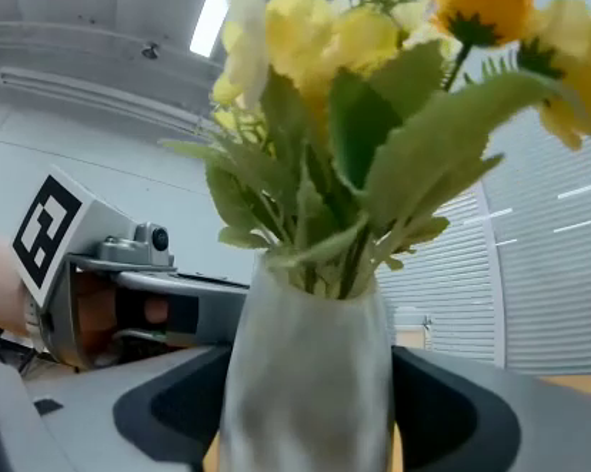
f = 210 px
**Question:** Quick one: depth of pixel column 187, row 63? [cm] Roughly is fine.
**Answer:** 198 centimeters

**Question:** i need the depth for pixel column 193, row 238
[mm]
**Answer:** 2275 millimeters

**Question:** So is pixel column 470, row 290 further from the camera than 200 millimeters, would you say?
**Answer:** yes

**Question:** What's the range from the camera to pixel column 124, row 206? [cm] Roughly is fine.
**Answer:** 201 centimeters

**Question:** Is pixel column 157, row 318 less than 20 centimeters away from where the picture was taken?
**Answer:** yes

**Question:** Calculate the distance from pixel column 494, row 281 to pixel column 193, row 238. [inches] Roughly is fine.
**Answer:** 98 inches

